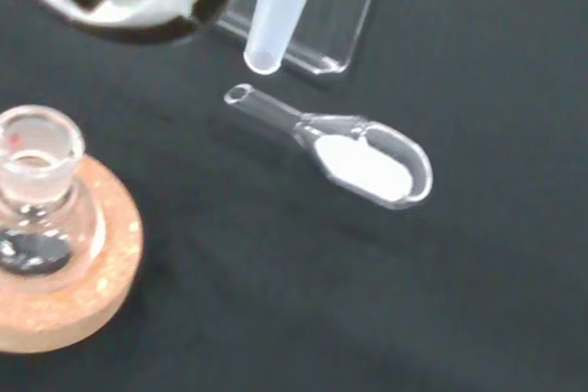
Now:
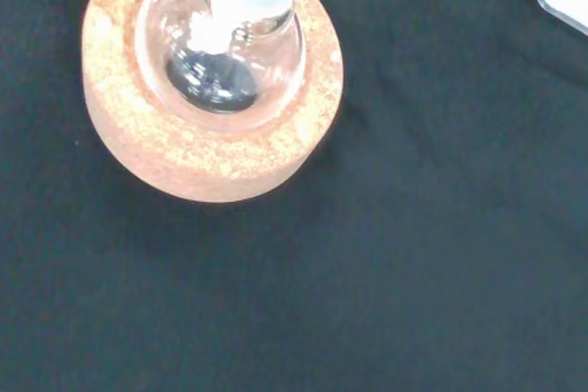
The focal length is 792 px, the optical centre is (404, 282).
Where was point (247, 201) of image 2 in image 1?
[62, 349]
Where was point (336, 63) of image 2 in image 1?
[135, 231]
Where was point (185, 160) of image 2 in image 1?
out of view
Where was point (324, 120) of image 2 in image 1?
[123, 278]
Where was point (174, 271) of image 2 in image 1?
out of view
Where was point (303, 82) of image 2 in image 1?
[104, 249]
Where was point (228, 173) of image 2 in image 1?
[32, 327]
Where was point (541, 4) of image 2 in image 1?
[328, 177]
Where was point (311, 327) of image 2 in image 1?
out of view
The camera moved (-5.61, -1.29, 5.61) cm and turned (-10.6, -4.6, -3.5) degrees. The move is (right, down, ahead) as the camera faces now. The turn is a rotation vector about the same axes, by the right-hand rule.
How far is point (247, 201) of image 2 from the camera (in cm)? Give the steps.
In image 1: (62, 349)
Lens distortion: small
Without the rotation = (62, 349) rotated by (10.6, 4.6, 3.5) degrees = (135, 184)
Parallax in x = 135 - 247 = -112 px
Pixels from centre = 135 - 404 = -269 px
Depth = (focal length × move right - pixels from centre × move ahead) / parallax = (792 × (-5.61) - (-269) × 5.61) / (-112) = (-4443.12 - (-1509.09)) / (-112) = -2934.03 / (-112) = 26.2 cm
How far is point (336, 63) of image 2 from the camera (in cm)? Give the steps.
In image 1: (135, 231)
Lens distortion: small
Without the rotation = (135, 231) rotated by (10.6, 4.6, 3.5) degrees = (205, 69)
Parallax in x = 205 - 336 = -131 px
Pixels from centre = 205 - 404 = -199 px
Depth = (focal length × move right - pixels from centre × move ahead) / parallax = (792 × (-5.61) - (-199) × 5.61) / (-131) = (-4443.12 - (-1116.39)) / (-131) = -3326.73 / (-131) = 25.4 cm
